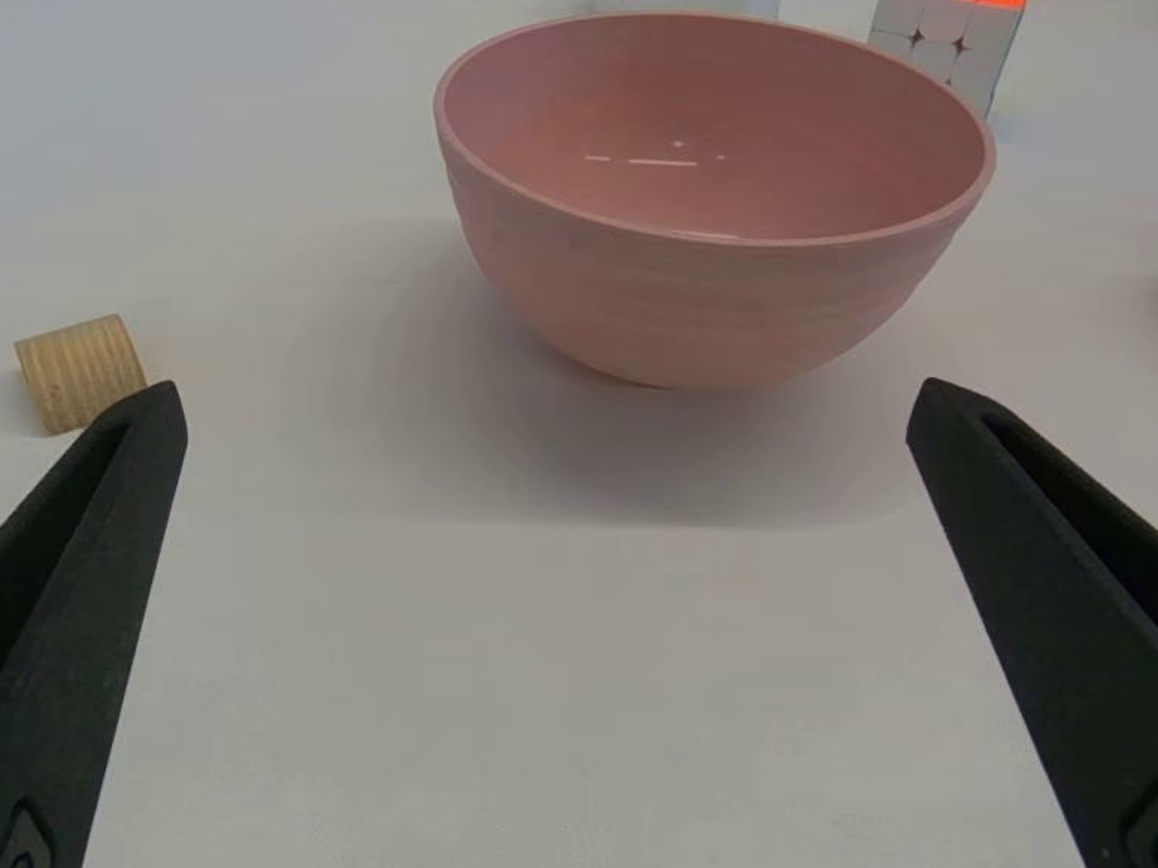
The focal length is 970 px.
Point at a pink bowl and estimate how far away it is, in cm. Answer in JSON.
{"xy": [721, 170], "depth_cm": 32.4}
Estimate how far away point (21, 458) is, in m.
0.260
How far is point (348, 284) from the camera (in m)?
0.326
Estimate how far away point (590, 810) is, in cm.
18.8
